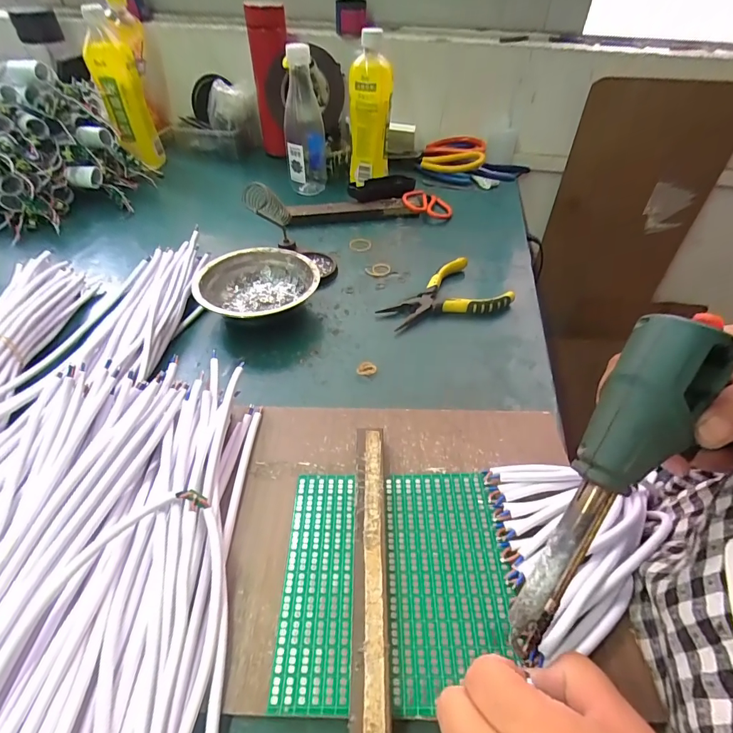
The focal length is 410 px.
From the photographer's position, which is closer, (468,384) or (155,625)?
(155,625)

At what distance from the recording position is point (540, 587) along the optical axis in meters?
0.206

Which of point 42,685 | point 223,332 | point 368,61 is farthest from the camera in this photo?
point 368,61

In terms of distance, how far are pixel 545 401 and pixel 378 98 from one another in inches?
18.01

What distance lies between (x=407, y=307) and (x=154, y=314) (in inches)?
10.29

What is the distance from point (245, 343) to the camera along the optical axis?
418mm

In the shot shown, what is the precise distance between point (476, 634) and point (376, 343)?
263mm

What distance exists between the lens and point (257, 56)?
0.672 m

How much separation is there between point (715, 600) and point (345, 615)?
7.10 inches

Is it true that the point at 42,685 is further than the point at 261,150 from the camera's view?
No

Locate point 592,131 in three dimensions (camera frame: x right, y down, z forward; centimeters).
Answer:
(34.7, -36.0, 63.0)

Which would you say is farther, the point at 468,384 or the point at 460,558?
the point at 468,384

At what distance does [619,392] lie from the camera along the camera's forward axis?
0.651ft

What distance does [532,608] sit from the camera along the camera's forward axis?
207mm

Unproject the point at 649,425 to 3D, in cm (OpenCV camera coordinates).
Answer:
(12.9, 2.7, 18.8)

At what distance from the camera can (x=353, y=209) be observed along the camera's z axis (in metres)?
0.602

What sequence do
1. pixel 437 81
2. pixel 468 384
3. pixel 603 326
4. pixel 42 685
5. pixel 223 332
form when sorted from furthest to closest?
pixel 603 326 > pixel 437 81 > pixel 223 332 > pixel 468 384 > pixel 42 685

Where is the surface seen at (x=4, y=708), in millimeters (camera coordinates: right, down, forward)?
(-165, 156, 187)

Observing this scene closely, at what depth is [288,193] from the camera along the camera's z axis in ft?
2.200

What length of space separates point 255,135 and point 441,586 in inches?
31.25

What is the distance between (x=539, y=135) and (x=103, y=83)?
2.220 feet

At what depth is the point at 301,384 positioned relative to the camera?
39.0 centimetres

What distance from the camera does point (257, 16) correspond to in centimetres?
61.1
